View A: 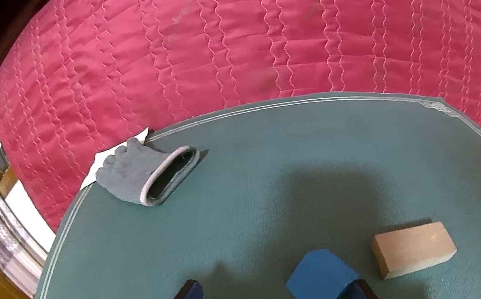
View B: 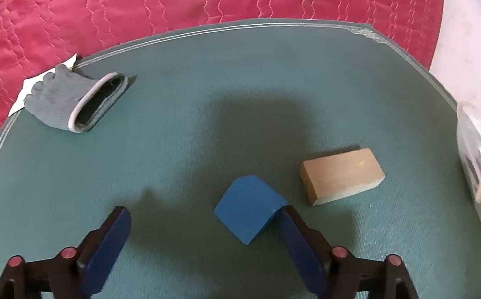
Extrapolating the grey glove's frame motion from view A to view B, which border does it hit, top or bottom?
top

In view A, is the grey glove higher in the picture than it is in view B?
no

